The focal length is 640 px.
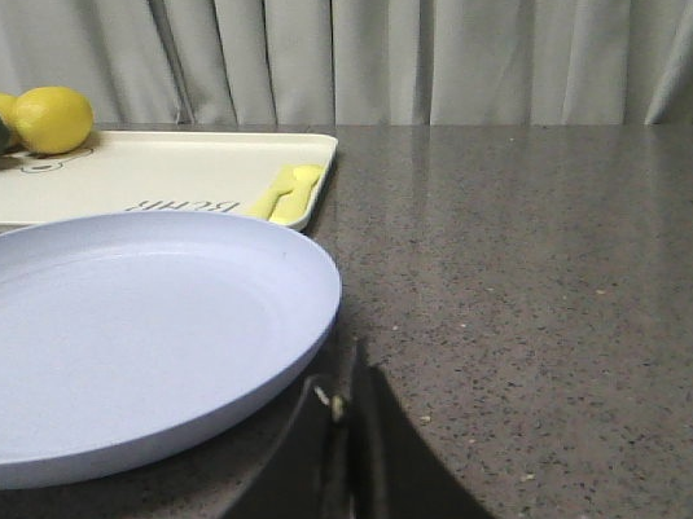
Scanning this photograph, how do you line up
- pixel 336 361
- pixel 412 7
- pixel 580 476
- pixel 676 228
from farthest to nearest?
pixel 412 7, pixel 676 228, pixel 336 361, pixel 580 476

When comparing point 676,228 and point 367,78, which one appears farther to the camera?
point 367,78

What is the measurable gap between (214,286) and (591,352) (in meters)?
0.198

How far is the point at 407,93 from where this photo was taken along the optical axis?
0.728 metres

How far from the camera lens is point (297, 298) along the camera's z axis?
32.6 cm

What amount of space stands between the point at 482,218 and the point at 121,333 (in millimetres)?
268

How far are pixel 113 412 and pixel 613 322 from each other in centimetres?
24.0

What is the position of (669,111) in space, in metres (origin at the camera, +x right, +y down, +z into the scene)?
(0.353, -0.162, 0.709)

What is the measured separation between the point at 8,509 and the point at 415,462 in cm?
19.2

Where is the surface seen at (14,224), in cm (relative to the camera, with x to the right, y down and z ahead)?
(-22.3, -2.4, 42.7)

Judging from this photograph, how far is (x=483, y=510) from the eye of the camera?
73 mm

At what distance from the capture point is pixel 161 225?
39.2 centimetres

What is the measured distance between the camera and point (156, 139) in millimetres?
660

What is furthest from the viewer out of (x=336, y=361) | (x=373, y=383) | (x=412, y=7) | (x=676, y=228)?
(x=412, y=7)

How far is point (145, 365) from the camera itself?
29.0 centimetres

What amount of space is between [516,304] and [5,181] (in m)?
0.443

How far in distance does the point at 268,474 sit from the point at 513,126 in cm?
70.8

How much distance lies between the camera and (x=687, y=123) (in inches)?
28.55

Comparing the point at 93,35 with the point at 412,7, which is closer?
the point at 412,7

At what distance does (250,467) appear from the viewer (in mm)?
234

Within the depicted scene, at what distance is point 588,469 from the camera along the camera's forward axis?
23.3 cm

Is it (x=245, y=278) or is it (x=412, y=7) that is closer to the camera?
(x=245, y=278)

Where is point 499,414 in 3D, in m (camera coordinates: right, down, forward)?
(0.062, 0.063, 0.261)
